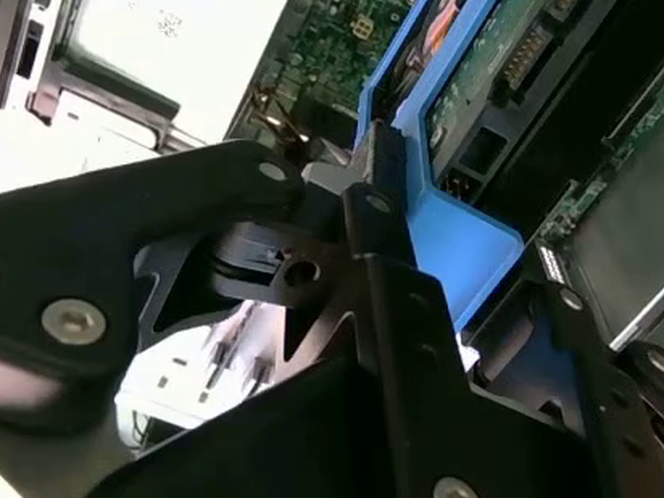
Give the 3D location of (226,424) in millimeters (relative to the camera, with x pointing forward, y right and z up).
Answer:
(70, -11, -19)

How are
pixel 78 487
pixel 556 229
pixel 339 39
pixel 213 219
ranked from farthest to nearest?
pixel 556 229
pixel 339 39
pixel 213 219
pixel 78 487

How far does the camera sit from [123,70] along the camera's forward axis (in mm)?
289

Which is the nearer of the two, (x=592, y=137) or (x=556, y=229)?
(x=592, y=137)

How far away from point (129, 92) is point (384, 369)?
0.252 metres

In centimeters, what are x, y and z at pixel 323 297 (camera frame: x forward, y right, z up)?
(10.9, -0.1, -0.8)

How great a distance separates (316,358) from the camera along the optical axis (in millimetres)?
99

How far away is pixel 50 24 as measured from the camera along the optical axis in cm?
27.1

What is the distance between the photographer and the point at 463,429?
72 millimetres

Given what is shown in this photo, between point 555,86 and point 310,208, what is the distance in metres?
0.054

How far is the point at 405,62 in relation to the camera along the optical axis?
0.212 meters

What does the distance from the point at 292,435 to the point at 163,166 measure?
48 millimetres

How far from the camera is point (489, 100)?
124 millimetres

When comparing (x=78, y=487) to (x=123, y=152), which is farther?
(x=123, y=152)

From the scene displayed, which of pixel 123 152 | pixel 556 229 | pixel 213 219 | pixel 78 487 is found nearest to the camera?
pixel 78 487

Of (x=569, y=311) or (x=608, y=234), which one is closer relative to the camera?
(x=569, y=311)

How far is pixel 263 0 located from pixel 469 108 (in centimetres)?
16.5

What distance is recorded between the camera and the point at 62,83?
285 millimetres

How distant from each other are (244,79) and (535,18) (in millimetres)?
189

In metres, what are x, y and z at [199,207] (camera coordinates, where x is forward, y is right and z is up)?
(0.094, -0.019, 0.006)

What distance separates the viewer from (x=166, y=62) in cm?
28.5

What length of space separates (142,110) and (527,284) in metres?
0.219

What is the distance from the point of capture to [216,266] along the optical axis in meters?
0.104
